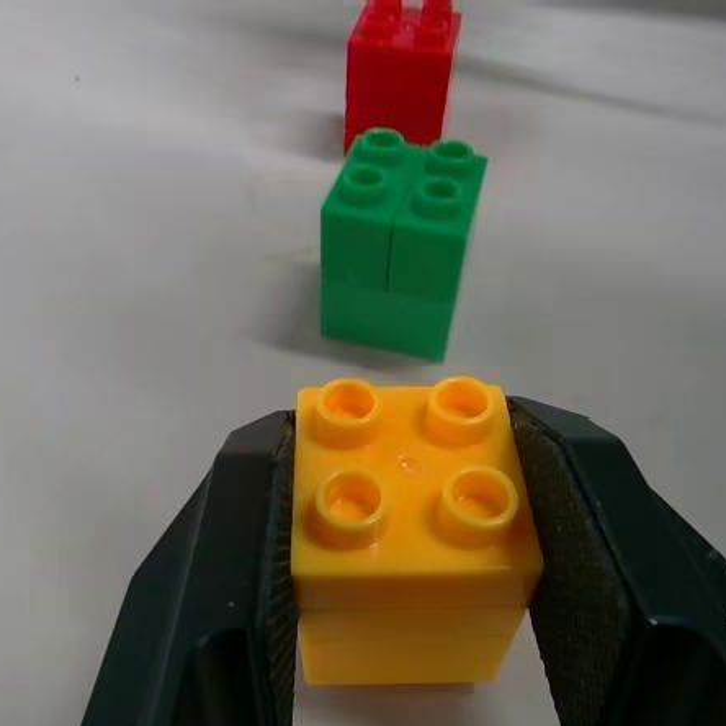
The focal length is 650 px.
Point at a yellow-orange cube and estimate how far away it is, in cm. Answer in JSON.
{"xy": [412, 522], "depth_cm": 8.2}
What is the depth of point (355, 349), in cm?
15.9
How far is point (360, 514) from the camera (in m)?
0.08
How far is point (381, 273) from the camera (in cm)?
14.1
